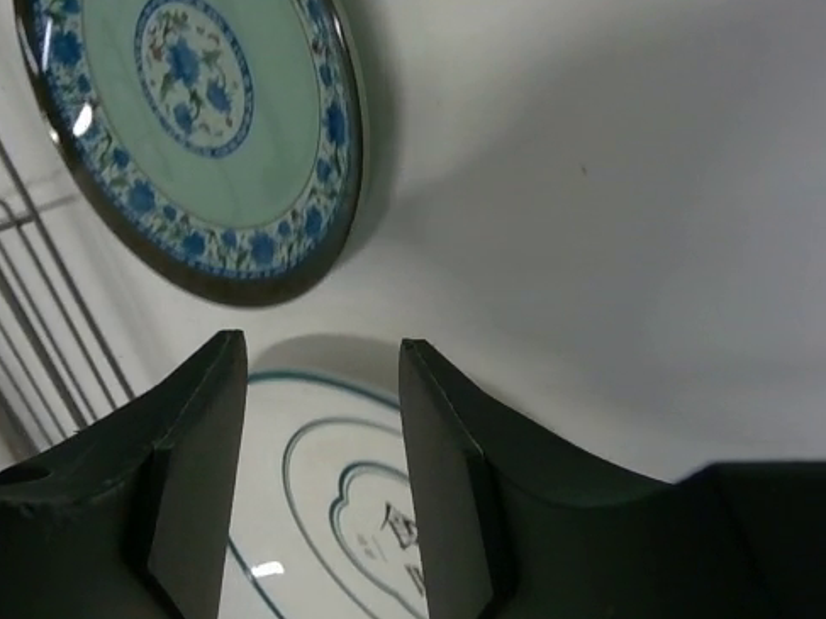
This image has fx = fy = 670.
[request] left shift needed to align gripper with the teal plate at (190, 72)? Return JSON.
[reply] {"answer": true}
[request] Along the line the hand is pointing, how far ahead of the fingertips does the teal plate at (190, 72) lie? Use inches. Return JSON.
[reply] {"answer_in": 4.2}
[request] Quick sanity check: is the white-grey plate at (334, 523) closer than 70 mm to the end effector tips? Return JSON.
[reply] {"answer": false}
